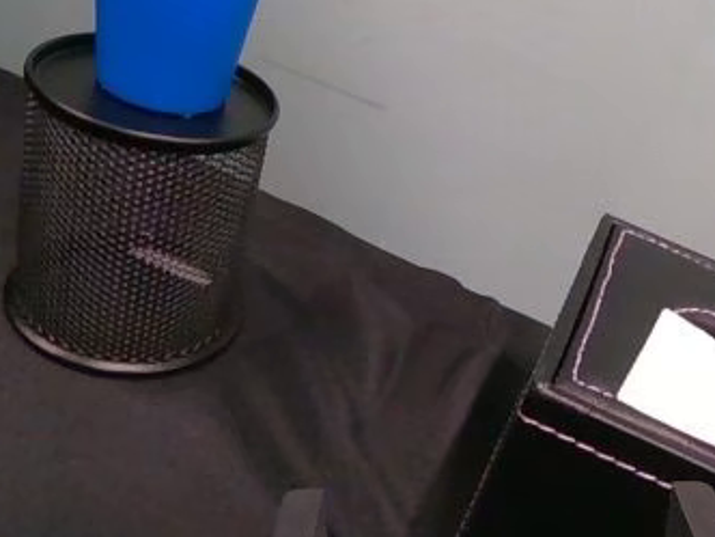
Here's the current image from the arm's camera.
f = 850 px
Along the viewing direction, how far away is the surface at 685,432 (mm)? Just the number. 210
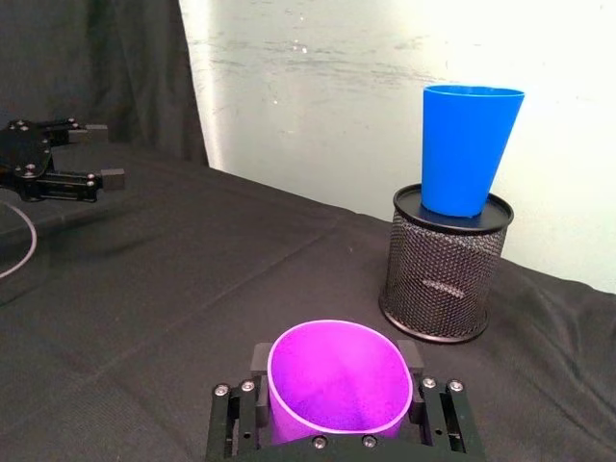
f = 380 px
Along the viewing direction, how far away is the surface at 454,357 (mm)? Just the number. 273
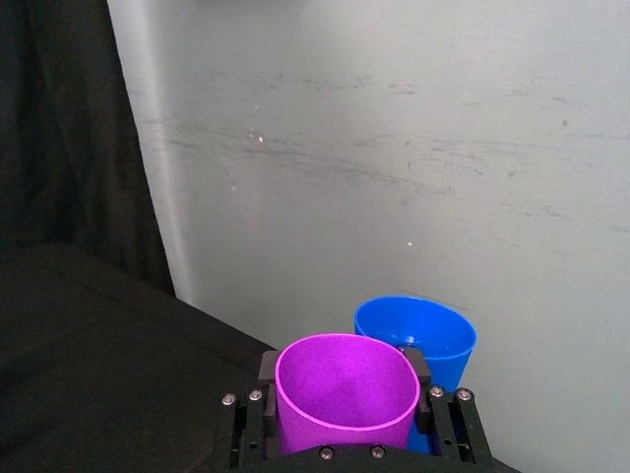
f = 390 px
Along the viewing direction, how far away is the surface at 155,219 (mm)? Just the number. 922
